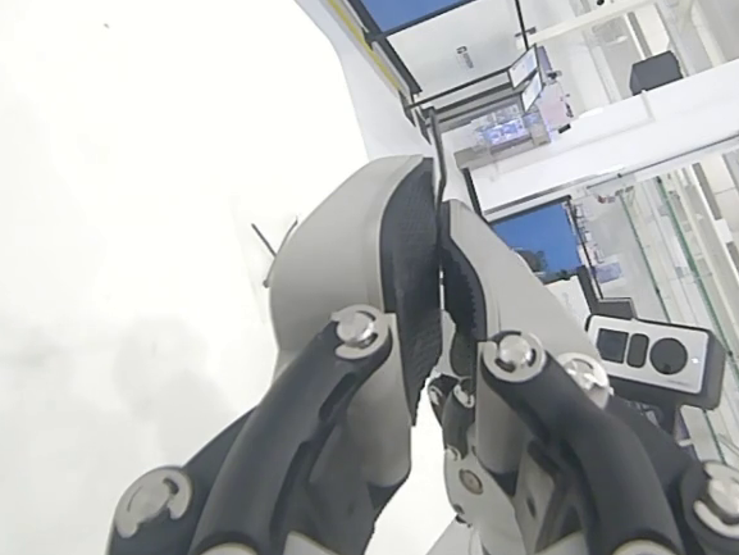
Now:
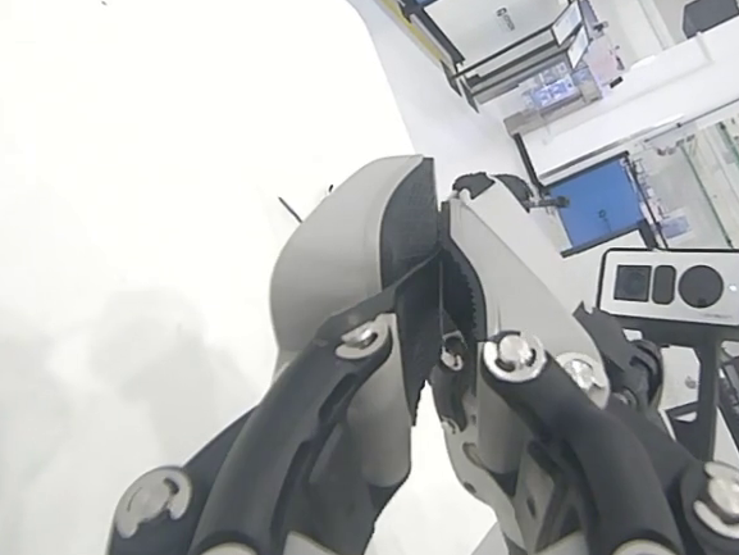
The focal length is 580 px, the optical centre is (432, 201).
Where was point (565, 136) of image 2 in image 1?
[512, 175]
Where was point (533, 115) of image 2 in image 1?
[483, 152]
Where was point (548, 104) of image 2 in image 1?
[499, 142]
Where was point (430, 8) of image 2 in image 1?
[393, 38]
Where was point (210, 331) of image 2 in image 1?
[180, 349]
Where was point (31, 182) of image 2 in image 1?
[31, 196]
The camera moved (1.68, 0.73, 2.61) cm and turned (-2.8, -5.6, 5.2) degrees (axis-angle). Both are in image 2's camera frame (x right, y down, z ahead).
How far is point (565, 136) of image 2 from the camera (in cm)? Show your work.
Same point in image 1: (512, 175)
Lens distortion: small
With the camera's turn undone = (512, 175) rotated by (2.8, 5.6, -5.2) degrees = (567, 136)
Parallax in x = 567 − 565 = 2 px, too small to triangulate
Depth ≈ 392.1 cm
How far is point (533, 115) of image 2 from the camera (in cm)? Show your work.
Same point in image 1: (483, 152)
Lens distortion: small
With the camera's turn undone = (483, 152) rotated by (2.8, 5.6, -5.2) degrees = (535, 115)
Parallax in x = 535 − 533 = 2 px, too small to triangulate
Depth ≈ 444.4 cm
